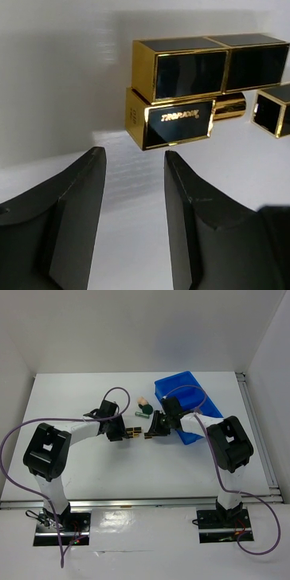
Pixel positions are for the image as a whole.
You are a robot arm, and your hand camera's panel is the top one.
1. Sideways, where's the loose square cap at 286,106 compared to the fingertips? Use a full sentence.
Measured left/right from the fingertips, the loose square cap at 286,106 sits 0.083m right.
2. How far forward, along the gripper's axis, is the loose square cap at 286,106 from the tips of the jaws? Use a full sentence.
The forward distance from the fingertips along the tool axis to the loose square cap at 286,106 is 0.033m.
